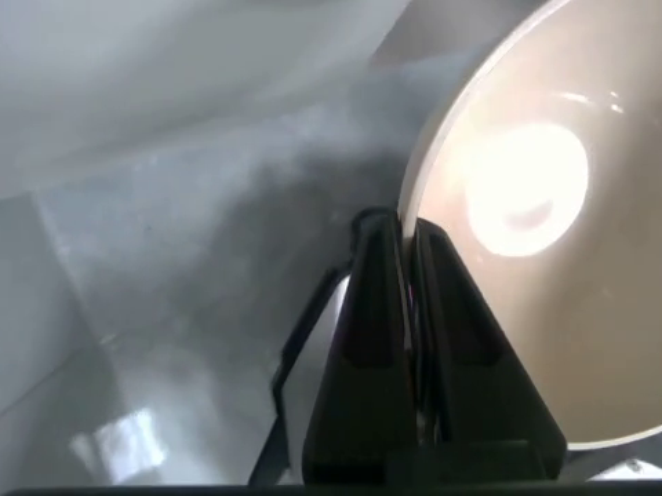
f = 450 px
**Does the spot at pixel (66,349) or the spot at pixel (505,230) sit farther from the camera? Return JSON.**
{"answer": "spot at pixel (66,349)"}

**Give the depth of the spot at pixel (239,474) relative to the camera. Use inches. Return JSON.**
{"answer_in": 29.0}

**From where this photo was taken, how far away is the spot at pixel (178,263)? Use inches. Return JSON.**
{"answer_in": 26.9}

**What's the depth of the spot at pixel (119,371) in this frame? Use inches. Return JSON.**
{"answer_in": 27.4}

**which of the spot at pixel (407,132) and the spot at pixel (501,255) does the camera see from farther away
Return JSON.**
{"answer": "spot at pixel (407,132)"}

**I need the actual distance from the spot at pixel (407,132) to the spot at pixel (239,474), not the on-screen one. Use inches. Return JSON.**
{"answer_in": 24.0}

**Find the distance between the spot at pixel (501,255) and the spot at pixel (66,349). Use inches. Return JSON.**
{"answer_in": 24.5}

